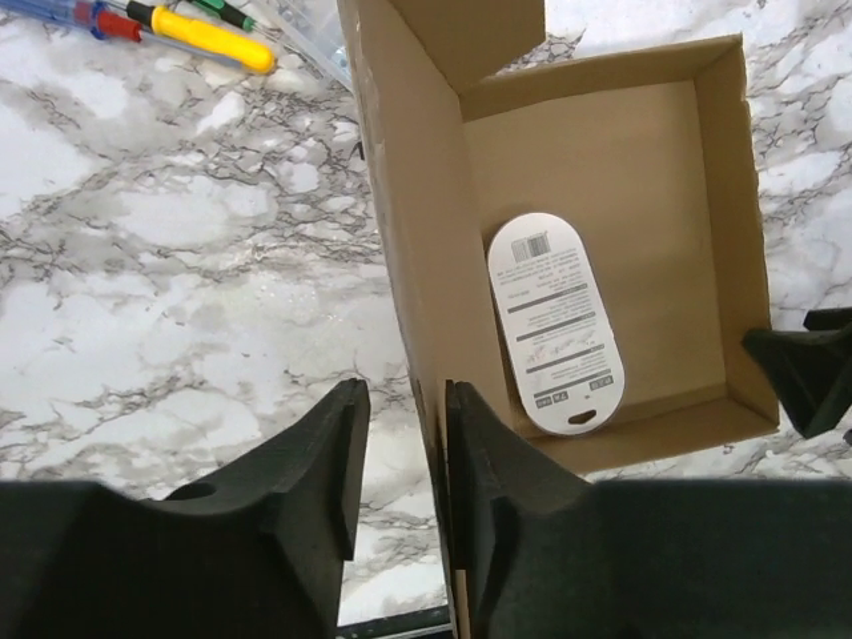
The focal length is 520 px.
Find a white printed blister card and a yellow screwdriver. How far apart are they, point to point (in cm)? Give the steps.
White printed blister card: at (561, 340), depth ~ 38.2 cm
Yellow screwdriver: at (193, 32), depth ~ 34.9 cm
Gap in the image plane ~ 33.0 cm
Depth gap = 38.2 - 34.9 = 3.3 cm
Total distance = sqrt(gap in the image plane**2 + depth gap**2) = sqrt(33.0**2 + 3.3**2) = 33.2 cm
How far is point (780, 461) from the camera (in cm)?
42.3
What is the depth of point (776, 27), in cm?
37.7
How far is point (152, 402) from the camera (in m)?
0.399
